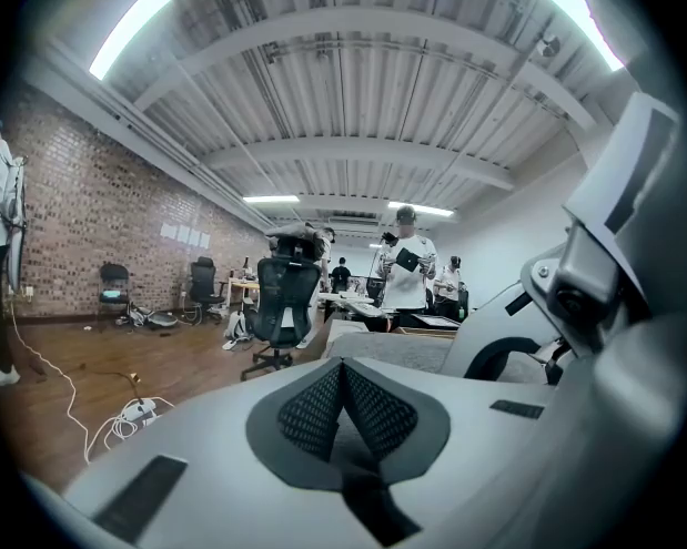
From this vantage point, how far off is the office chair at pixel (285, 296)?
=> 1.27 m.
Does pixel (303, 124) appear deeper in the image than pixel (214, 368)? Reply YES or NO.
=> YES.
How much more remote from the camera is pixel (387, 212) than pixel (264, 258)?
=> 2.64 m.
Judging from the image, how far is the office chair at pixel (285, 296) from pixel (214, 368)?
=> 1.08 m.
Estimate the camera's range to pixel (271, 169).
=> 2.81 m.
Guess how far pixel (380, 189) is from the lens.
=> 3.36 m.
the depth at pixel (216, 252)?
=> 3.25 m.
